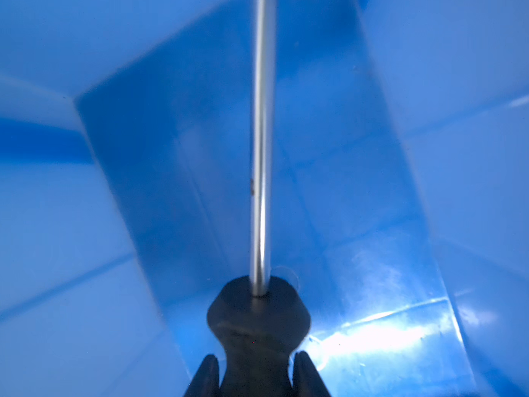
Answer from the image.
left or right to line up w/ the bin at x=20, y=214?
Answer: Left.
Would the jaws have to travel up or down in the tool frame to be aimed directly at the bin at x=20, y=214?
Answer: Up.
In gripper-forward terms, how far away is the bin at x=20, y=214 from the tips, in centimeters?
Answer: 1.8 centimeters.
